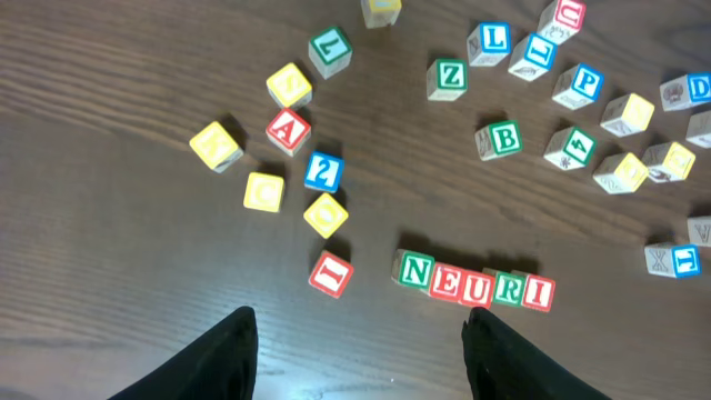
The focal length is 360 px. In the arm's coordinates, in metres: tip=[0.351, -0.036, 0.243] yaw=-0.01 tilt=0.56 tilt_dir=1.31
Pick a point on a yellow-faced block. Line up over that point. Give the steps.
Yellow-faced block: at (324, 216)
Where the gripper would land: (317, 260)
Gap right in the image ≈ 0.007 m
Gap up in the image ≈ 0.038 m
Image right, in the arm's axes = (cos(yaw), sin(yaw)) = (cos(-0.01), sin(-0.01)) = (1.000, -0.010)
Image up, in the arm's axes = (-sin(yaw), cos(yaw)) = (0.010, 1.000)
Move = gap right * image right + gap up * image up = 0.007 * (1.000, -0.010) + 0.038 * (0.010, 1.000) = (0.007, 0.038) m
New position = tip + move = (0.351, -0.036) + (0.007, 0.038) = (0.358, 0.002) m
Length of the move = sqrt(0.007^2 + 0.038^2) = 0.039 m
Lined up before the move (within 0.02 m)? 0.039 >= 0.02, so no
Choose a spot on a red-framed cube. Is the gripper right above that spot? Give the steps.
Red-framed cube: at (331, 272)
Where the gripper would land: (317, 260)
Gap right in the image ≈ 0.013 m
Gap up in the image ≈ -0.011 m
Image right, in the arm's axes = (cos(yaw), sin(yaw)) = (cos(-0.01), sin(-0.01)) = (1.000, -0.010)
Image up, in the arm's axes = (-sin(yaw), cos(yaw)) = (0.010, 1.000)
Move = gap right * image right + gap up * image up = 0.013 * (1.000, -0.010) + (-0.011) * (0.010, 1.000) = (0.013, -0.011) m
New position = tip + move = (0.351, -0.036) + (0.013, -0.011) = (0.364, -0.047) m
Length of the move = sqrt(0.013^2 + (-0.011)^2) = 0.017 m
Lined up (within 0.02 m)? 0.017 < 0.02, so yes
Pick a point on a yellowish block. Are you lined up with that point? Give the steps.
Yellowish block: at (290, 88)
Where the gripper would land: (317, 260)
Gap right in the image ≈ -0.027 m
Gap up in the image ≈ 0.151 m
Image right, in the arm's axes = (cos(yaw), sin(yaw)) = (cos(-0.01), sin(-0.01)) = (1.000, -0.010)
Image up, in the arm's axes = (-sin(yaw), cos(yaw)) = (0.010, 1.000)
Move = gap right * image right + gap up * image up = -0.027 * (1.000, -0.010) + 0.151 * (0.010, 1.000) = (-0.025, 0.151) m
New position = tip + move = (0.351, -0.036) + (-0.025, 0.151) = (0.326, 0.115) m
Length of the move = sqrt((-0.025)^2 + 0.151^2) = 0.153 m
Lined up (within 0.02 m)? 0.153 >= 0.02, so no
